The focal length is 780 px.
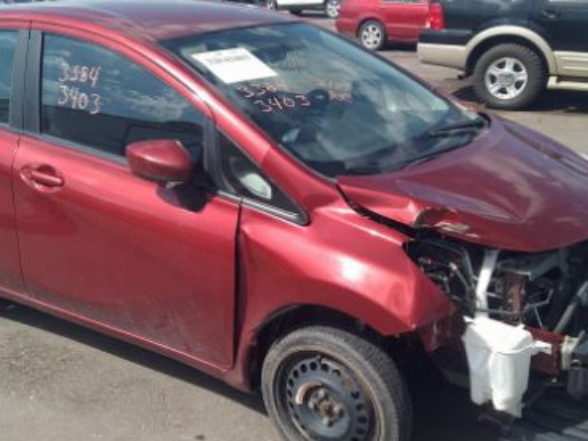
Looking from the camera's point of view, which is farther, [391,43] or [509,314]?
[391,43]

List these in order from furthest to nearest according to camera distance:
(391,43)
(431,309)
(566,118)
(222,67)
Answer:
(391,43)
(566,118)
(222,67)
(431,309)

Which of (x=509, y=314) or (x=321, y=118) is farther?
(x=321, y=118)

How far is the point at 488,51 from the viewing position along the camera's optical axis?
9.72 metres

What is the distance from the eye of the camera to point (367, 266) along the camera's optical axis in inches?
107

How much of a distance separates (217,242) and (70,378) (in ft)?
4.14

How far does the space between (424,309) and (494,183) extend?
2.41 ft

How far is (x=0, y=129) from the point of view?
12.0ft

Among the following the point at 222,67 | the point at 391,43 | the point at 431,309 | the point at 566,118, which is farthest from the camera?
the point at 391,43

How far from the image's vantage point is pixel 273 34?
3.75 m

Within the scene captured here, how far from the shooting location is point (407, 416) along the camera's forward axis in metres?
2.81

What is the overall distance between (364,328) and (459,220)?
528 millimetres

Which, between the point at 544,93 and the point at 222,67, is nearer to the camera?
the point at 222,67

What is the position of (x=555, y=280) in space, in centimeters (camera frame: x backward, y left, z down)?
(-293, -98, 23)

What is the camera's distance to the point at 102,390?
11.8 ft

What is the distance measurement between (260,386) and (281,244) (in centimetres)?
77

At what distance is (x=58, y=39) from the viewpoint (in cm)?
352

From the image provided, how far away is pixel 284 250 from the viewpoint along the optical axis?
2.86 metres

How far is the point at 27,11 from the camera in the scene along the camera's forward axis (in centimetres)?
372

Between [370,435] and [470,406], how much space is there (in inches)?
29.9

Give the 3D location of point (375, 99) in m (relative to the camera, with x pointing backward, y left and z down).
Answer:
(-3.63, -0.38, -0.57)

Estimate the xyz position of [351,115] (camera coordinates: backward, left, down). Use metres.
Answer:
(-3.41, -0.25, -0.46)

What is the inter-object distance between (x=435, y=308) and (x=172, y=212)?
3.65 feet
